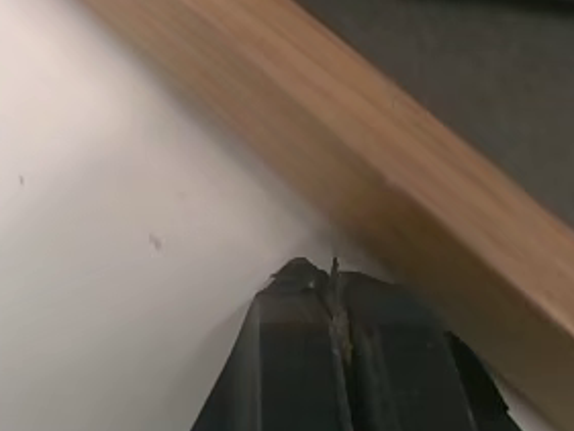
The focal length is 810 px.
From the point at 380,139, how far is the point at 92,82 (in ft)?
0.146

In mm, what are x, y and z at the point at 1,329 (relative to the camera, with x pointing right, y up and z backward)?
(-34, -14, -96)

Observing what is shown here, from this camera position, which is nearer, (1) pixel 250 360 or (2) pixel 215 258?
(1) pixel 250 360

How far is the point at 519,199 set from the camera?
84 millimetres

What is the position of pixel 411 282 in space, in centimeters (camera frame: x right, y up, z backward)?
(1.4, -0.8, -9.1)

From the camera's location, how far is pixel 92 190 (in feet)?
0.340

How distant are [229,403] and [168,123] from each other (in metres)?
0.048

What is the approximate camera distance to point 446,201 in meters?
0.083

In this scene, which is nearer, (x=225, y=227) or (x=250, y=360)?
(x=250, y=360)

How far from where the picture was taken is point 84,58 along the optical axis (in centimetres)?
11.0

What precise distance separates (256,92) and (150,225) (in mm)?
25

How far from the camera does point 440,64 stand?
0.309 feet

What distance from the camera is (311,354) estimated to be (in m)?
0.071

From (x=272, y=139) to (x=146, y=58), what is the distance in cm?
3.1

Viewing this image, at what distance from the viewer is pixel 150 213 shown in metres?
0.103

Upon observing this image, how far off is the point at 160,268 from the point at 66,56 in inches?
1.30

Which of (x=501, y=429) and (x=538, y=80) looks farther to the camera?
(x=538, y=80)

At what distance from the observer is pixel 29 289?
0.098 metres

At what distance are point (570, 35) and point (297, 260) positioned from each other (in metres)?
0.043

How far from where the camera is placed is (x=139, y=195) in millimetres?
104

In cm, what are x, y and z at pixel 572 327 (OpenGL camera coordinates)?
(2.8, -1.1, -8.0)
